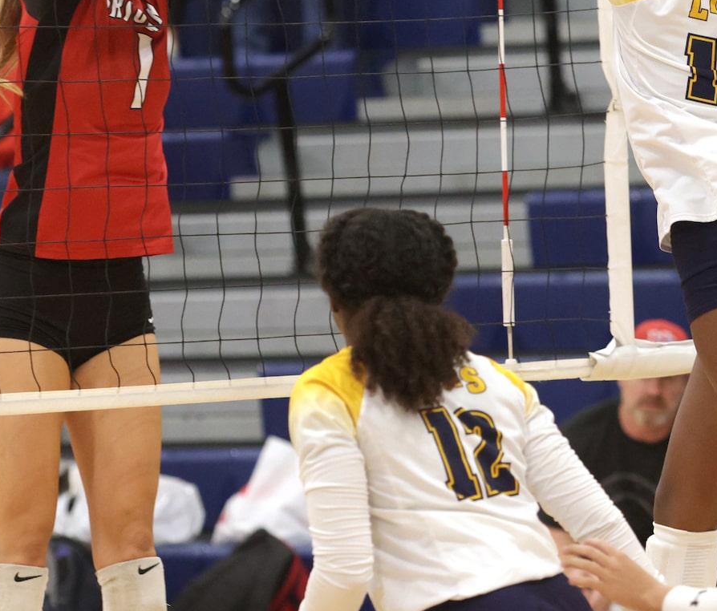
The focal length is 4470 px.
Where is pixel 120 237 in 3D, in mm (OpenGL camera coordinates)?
(-510, 146, -9616)

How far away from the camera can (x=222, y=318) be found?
59.3 feet

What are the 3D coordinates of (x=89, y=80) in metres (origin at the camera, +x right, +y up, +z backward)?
(-0.58, 0.49, -9.70)

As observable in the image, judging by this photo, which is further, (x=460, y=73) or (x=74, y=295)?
(x=460, y=73)

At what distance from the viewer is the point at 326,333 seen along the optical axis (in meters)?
17.0

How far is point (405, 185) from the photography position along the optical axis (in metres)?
17.9

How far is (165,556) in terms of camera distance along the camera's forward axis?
16.2 m

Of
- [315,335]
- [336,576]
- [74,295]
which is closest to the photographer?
[336,576]

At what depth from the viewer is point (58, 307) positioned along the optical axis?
31.5 ft

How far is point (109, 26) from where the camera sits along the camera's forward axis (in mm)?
9646

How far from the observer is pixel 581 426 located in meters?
15.3

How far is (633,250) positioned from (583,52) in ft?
5.27

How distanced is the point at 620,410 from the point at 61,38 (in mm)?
5801

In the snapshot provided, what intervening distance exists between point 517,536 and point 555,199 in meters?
10.7

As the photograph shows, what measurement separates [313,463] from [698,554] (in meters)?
2.15

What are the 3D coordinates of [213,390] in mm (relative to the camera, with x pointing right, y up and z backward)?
(-321, -187, -9944)

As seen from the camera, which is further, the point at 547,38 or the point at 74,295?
the point at 547,38

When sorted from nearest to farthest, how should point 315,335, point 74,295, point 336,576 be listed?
point 336,576 → point 74,295 → point 315,335

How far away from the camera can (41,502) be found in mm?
9651

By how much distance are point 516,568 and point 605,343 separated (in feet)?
31.2

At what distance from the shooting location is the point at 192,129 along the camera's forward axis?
18360 mm

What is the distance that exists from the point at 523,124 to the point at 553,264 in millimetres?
1276
